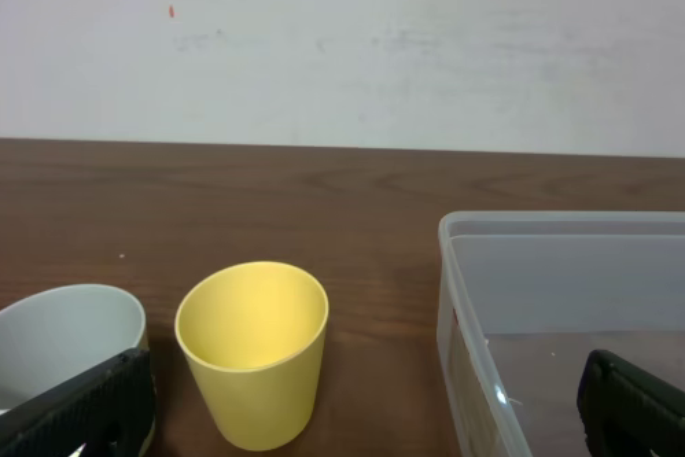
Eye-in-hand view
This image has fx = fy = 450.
(1) Would shifting the gripper slightly leftward, as seen by the camera, bring it nearer to the white cup at column 66, row 327?
Solution: yes
(2) If I drag the white cup at column 66, row 327 straight toward the yellow cup at column 253, row 312, which way does it move in the image, left or right?
Solution: right
(3) After mirroring the image top-to-bottom, on which side of the gripper, left or right, would the yellow cup at column 253, row 312 sit?
Solution: left
